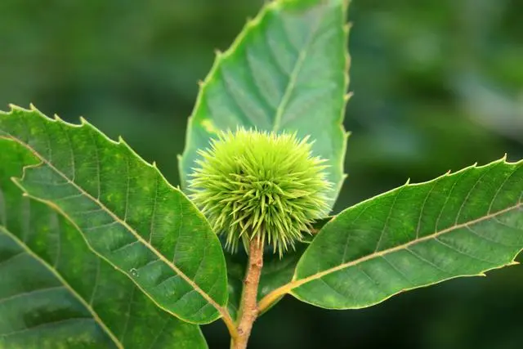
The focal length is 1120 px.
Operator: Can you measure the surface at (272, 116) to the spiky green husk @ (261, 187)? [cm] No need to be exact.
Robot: About 7cm.
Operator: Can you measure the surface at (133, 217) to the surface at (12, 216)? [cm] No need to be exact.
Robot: About 6cm.
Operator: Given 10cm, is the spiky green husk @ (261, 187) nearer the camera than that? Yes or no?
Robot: No.
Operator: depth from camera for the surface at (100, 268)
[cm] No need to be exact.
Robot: About 36cm.
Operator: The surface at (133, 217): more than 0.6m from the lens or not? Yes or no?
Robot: No.
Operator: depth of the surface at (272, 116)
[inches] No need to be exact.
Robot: About 16in.
